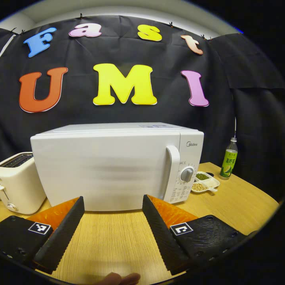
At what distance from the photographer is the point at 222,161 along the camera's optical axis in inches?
31.86

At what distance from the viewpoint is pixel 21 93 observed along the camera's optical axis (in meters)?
0.385

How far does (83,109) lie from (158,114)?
0.387m

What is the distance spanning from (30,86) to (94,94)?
381 millimetres

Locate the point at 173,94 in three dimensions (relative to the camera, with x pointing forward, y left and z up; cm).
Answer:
(66.3, -19.1, 30.9)

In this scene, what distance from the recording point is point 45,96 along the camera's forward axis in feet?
1.505

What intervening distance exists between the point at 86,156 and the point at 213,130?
80.1cm

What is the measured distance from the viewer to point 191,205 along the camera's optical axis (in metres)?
0.331

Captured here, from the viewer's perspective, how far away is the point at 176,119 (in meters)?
0.684

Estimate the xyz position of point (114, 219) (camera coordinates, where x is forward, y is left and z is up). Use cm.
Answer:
(26.2, 6.0, -22.4)

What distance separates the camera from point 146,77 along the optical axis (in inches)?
24.35

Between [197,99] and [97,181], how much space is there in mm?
748

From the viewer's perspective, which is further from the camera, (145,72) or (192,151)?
(145,72)

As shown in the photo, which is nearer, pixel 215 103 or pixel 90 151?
pixel 90 151

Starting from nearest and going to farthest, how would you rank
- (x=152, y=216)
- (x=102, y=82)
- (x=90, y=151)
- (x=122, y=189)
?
1. (x=152, y=216)
2. (x=90, y=151)
3. (x=122, y=189)
4. (x=102, y=82)

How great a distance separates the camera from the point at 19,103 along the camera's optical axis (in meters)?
0.394

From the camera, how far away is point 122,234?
0.212 m

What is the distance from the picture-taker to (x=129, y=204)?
0.288 m

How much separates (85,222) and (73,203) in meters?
0.199

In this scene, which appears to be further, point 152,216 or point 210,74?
point 210,74

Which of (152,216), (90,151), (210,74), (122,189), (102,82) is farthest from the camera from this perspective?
(210,74)

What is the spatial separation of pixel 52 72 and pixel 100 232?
803 millimetres

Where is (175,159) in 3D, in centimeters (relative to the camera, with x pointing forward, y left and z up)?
(25.7, -7.0, -3.9)
